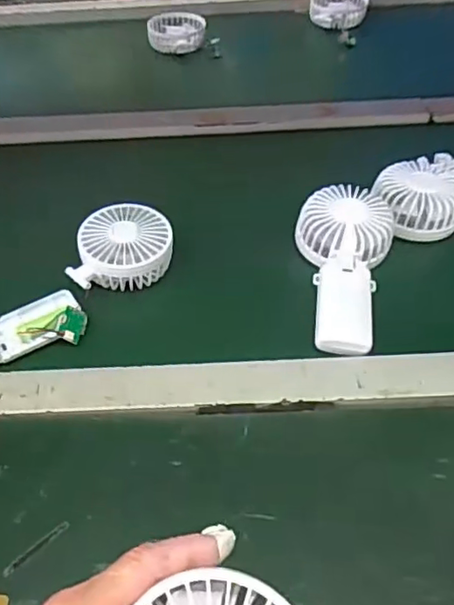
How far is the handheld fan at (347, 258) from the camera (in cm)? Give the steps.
Edge pixels: (353, 185), (321, 352)
Real size ≈ 15.5 cm
Apparent size = √((353 − 321)² + (352 − 185)²) = 170 px
Focal length ≈ 570 px
Distance from the camera = focal length × real size / apparent size = 570 × 15.5 / 170 = 52.0 cm
